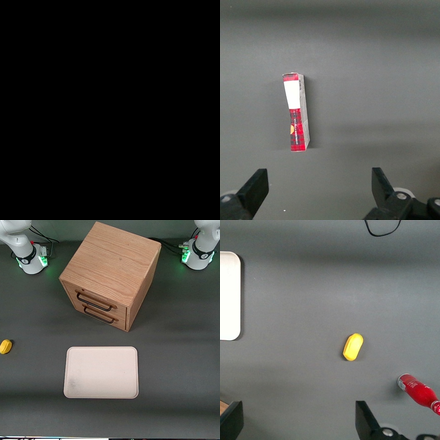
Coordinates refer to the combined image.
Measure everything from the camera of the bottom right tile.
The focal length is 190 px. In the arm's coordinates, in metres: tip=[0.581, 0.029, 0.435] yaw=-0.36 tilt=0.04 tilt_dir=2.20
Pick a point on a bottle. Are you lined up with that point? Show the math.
Bottle: at (421, 395)
Where the gripper would land: (311, 341)
Error right in the image ≈ 0.276 m
Error up in the image ≈ -0.125 m
Image right, in the arm's axes = (cos(yaw), sin(yaw)) = (cos(-0.36), sin(-0.36)) = (0.936, -0.352)
Image up, in the arm's axes = (-sin(yaw), cos(yaw)) = (0.352, 0.936)
Move = error right · image right + error up · image up = 0.276 · (0.936, -0.352) + (-0.125) · (0.352, 0.936) = (0.214, -0.214) m
New position = tip + move = (0.581, 0.029) + (0.214, -0.214) = (0.795, -0.185) m
Distance to move = √(0.214² + (-0.214)²) = 0.303 m
Lined up (within 0.02 m)? 0.303 ≥ 0.02, so no
